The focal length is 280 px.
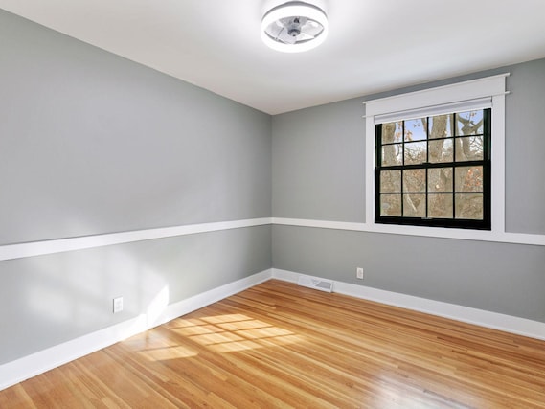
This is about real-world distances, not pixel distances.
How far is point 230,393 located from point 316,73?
284cm

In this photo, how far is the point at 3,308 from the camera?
1.84 meters

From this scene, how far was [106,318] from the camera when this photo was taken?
2.40 metres

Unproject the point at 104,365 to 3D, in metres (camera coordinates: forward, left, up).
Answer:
(2.12, 1.28, -1.22)

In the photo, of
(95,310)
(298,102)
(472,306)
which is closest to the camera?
(95,310)

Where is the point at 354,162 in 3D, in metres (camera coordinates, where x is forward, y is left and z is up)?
(3.57, -1.04, 0.53)

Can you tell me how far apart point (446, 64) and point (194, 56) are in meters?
2.31

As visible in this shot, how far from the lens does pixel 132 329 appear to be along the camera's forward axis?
102 inches

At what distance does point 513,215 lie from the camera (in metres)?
2.67

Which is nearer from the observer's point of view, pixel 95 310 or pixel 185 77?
pixel 95 310

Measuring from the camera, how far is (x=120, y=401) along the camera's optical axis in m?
1.75

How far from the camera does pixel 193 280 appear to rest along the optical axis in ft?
10.4

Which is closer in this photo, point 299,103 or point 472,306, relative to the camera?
point 472,306

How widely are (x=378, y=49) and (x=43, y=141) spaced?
2718mm

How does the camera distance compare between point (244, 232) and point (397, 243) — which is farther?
point (244, 232)

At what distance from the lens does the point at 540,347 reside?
2412 millimetres

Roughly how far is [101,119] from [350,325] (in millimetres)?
2955

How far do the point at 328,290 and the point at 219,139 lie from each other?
2.40 m

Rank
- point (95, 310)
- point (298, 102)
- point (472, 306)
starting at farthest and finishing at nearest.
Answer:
1. point (298, 102)
2. point (472, 306)
3. point (95, 310)

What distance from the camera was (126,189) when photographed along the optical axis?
8.31ft

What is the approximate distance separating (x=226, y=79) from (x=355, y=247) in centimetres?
250

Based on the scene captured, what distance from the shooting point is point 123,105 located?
2.49m

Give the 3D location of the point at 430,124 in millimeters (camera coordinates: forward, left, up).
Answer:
(3154, -1750, 892)
